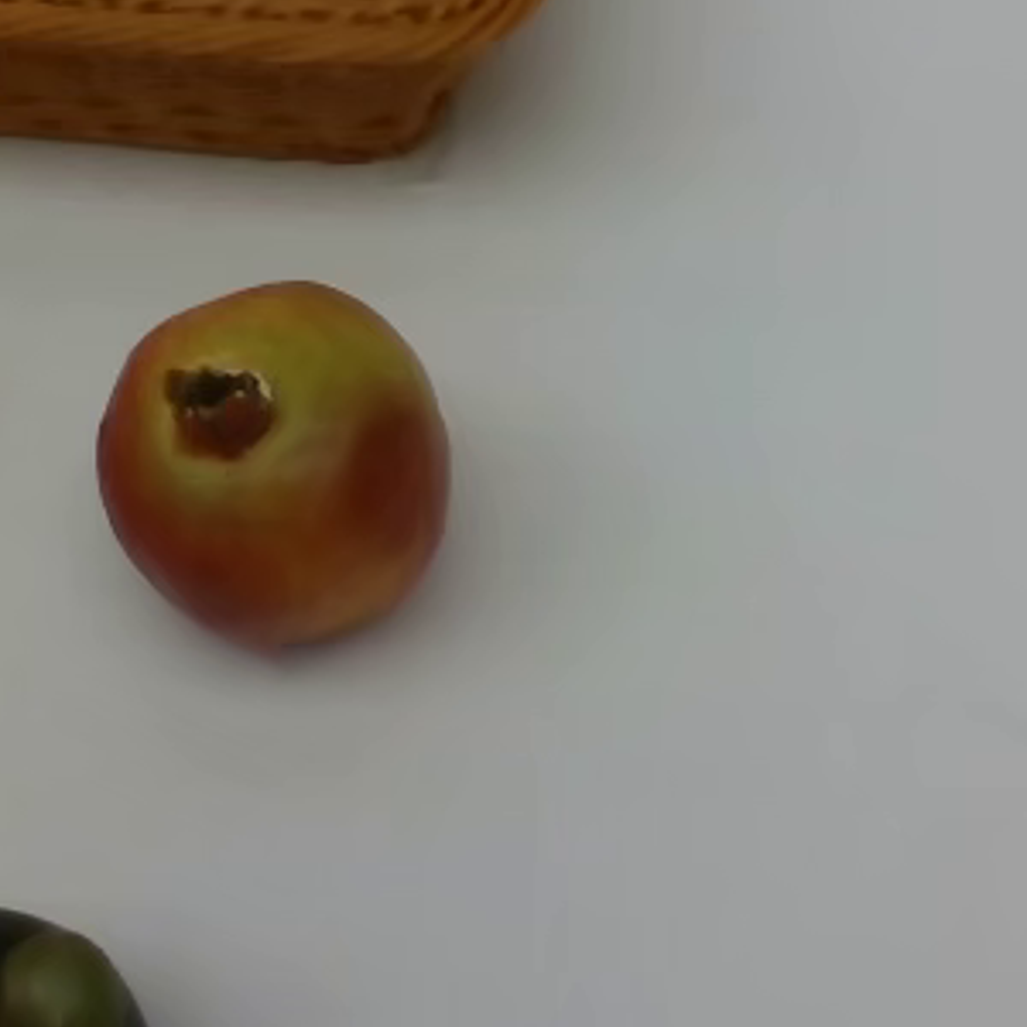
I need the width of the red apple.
about 70 mm
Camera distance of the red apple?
about 396 mm
